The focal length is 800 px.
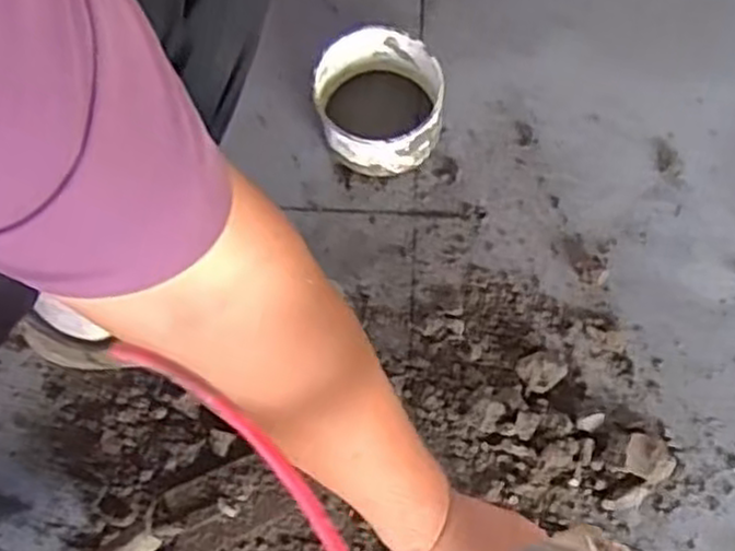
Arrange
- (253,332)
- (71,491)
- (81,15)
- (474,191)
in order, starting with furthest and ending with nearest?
(474,191) > (71,491) > (253,332) > (81,15)

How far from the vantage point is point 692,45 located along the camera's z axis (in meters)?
0.772

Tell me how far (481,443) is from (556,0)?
432mm

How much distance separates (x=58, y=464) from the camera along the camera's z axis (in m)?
0.676

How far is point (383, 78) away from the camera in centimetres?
77.9

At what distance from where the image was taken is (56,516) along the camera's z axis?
66.3cm

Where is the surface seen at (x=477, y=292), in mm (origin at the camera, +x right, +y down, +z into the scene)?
(97, 15, 706)

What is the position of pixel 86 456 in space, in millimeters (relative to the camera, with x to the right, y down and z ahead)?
(-231, 150, 675)

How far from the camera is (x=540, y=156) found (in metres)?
0.742

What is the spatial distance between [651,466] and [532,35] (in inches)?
16.39

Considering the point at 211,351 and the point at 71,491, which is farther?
the point at 71,491

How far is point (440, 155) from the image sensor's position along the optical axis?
2.433 ft

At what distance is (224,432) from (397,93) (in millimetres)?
360

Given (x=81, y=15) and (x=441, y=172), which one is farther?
(x=441, y=172)

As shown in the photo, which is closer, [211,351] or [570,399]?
[211,351]

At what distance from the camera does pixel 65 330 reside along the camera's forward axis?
0.631m

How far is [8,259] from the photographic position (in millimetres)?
298

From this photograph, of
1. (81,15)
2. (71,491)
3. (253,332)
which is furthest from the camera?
(71,491)

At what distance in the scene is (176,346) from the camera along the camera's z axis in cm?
36.2

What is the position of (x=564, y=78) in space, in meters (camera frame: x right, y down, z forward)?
(0.188, -0.186, 0.764)

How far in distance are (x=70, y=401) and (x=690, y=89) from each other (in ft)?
2.062

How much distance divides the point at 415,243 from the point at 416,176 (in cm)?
6.3

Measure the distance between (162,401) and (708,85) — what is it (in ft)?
1.895
